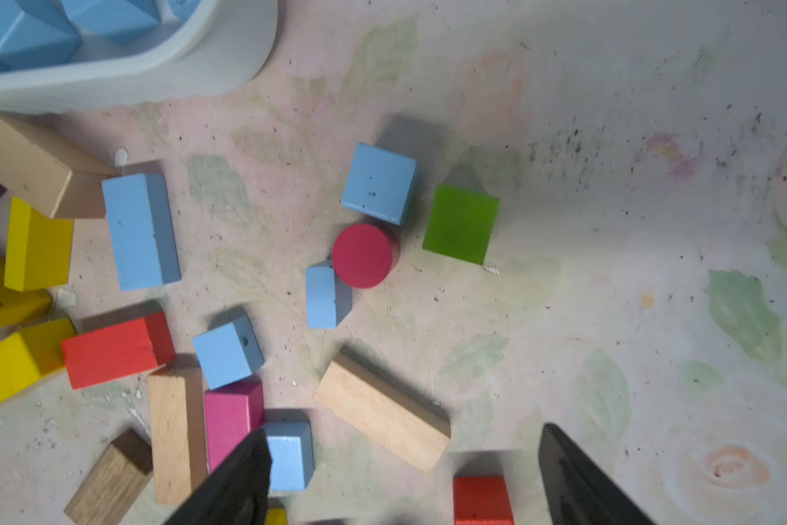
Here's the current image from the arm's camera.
Q: Excluding the object nearer the left edge of the view, which one remains, the long brick at column 140, row 231 or the green cube at column 460, row 224? Return JSON.
A: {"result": "the green cube"}
Q: If a wiper moved rightward across the whole photo, which would it pass later, the green cube at column 460, row 224 or the long brick at column 140, row 231? Return JSON.
A: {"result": "the green cube"}
